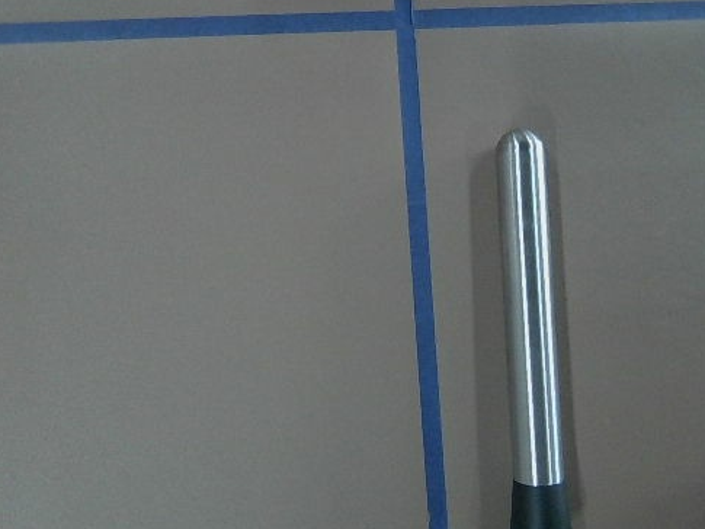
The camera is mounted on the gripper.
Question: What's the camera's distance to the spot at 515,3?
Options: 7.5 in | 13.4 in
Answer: 13.4 in

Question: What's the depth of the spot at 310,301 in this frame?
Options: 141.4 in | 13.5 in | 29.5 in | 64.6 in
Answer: 13.5 in

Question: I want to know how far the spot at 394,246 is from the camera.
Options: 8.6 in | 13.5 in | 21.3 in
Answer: 13.5 in

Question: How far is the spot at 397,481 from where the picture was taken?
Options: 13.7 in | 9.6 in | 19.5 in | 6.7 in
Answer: 13.7 in

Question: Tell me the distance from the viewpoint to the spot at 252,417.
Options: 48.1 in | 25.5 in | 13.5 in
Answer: 13.5 in

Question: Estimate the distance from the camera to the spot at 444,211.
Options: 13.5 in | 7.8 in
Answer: 13.5 in

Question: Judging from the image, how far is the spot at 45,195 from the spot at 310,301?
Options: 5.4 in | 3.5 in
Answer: 5.4 in

